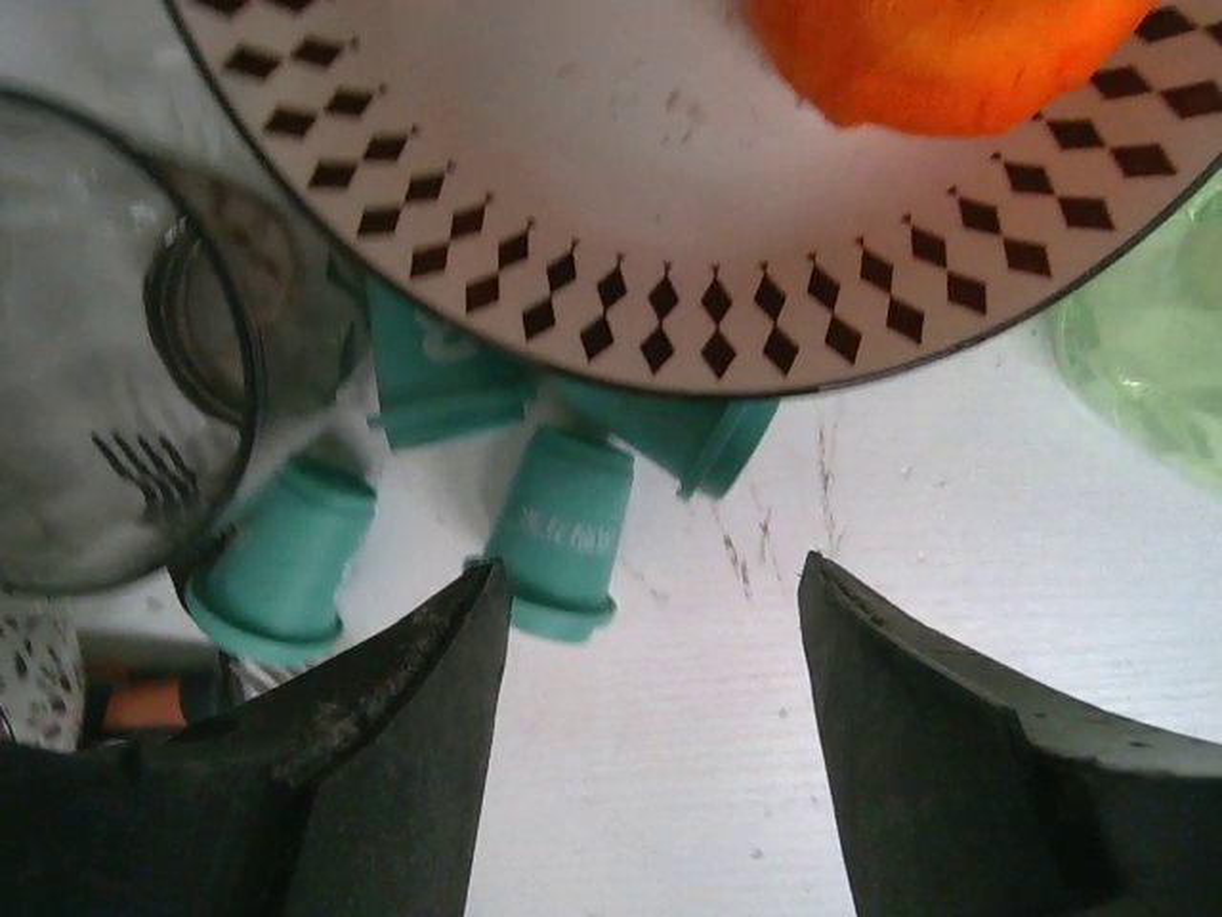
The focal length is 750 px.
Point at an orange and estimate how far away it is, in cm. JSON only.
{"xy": [917, 58], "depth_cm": 10.6}
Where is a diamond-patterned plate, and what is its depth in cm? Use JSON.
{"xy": [631, 249], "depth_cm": 15.4}
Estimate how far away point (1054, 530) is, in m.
0.175
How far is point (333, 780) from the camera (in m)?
0.063
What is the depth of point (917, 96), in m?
0.111
